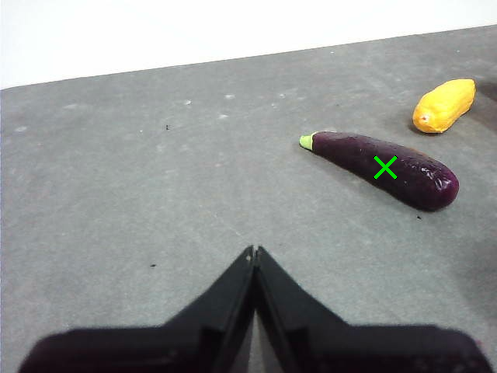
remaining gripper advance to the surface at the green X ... 18.2 cm
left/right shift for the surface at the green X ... right by 11.5 cm
